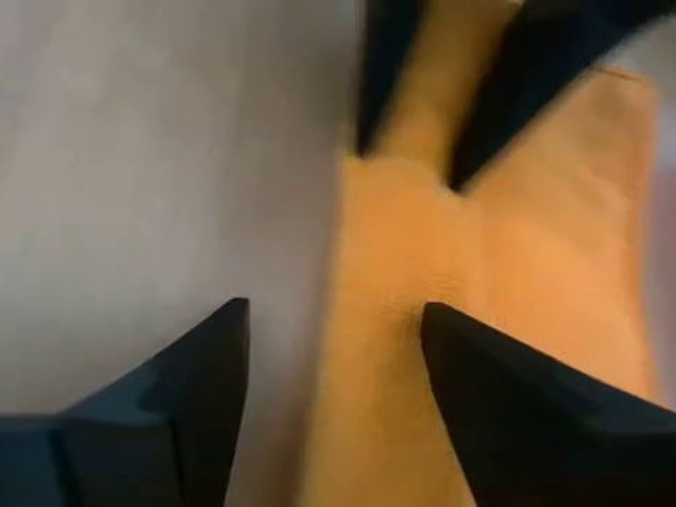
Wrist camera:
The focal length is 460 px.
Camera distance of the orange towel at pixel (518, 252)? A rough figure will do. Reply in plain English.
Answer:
I'd say 141 millimetres.
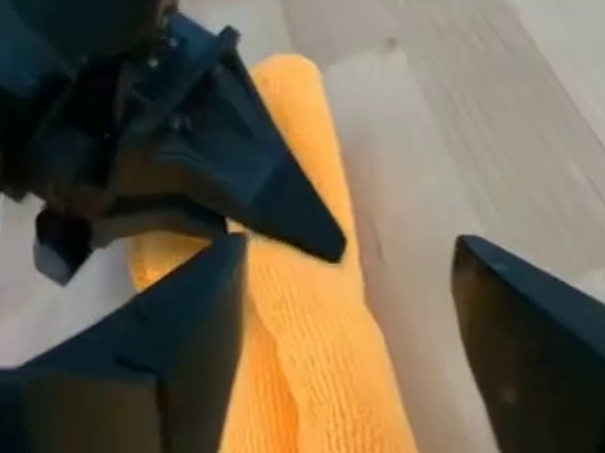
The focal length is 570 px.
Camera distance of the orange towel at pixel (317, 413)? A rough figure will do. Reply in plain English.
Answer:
I'd say 164 millimetres.
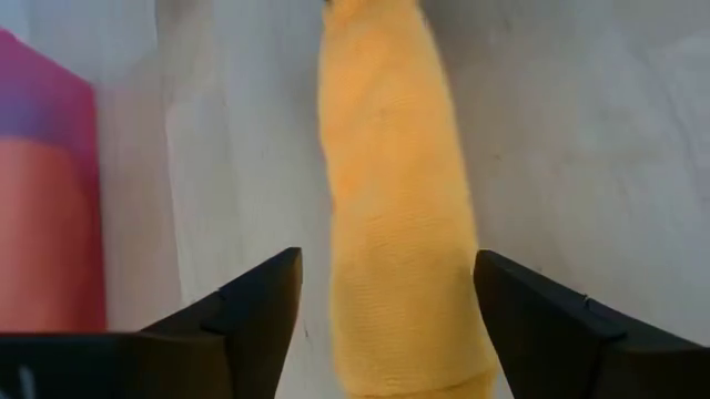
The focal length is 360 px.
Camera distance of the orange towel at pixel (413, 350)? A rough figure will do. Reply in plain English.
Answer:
I'd say 111 millimetres.
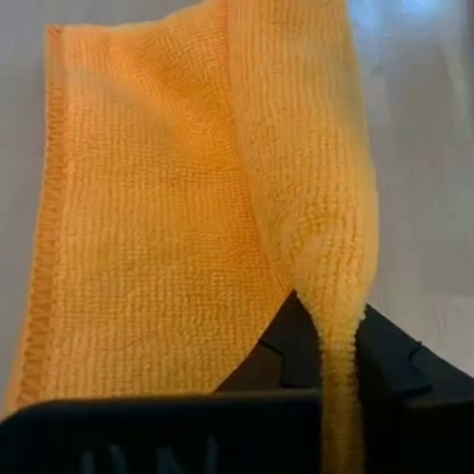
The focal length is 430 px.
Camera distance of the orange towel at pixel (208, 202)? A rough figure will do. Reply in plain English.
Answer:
I'd say 136 millimetres.
